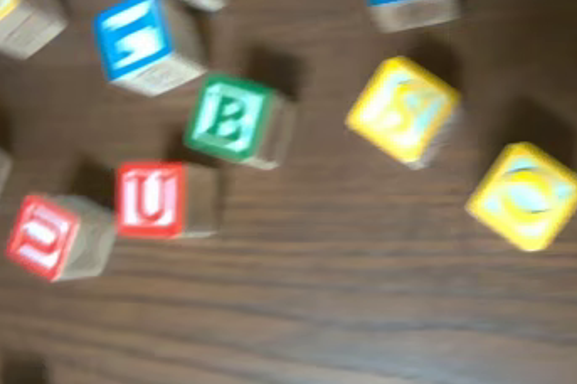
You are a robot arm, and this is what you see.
(1) If the wrist rolled 180 degrees so the camera is upside down, would the yellow cube near (529, 196) show up to the left or right of the green block near (229, 122)?
Solution: left
(2) Sliding the red-lettered wooden cube near (165, 192) away from the yellow cube near (529, 196)? Push it right or left, as the camera sees it?
Solution: left
(3) To set a sponge in the same half of the image as the red-lettered wooden cube near (165, 192), should the robot put it in the right or left half?
Solution: left
